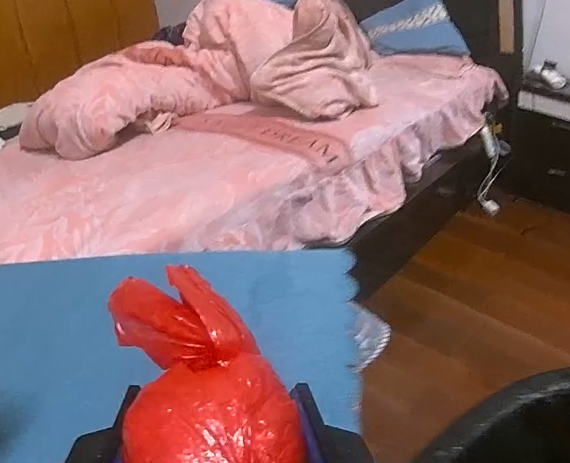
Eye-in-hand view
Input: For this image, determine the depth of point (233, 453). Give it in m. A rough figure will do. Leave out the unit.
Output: 0.08
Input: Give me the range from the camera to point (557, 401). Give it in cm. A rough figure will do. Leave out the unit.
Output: 23
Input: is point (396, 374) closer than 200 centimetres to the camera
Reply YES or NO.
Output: YES
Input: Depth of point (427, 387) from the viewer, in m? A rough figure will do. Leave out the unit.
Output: 0.87
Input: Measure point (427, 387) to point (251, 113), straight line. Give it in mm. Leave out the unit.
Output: 800
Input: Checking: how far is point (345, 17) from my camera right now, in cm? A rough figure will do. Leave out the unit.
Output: 109
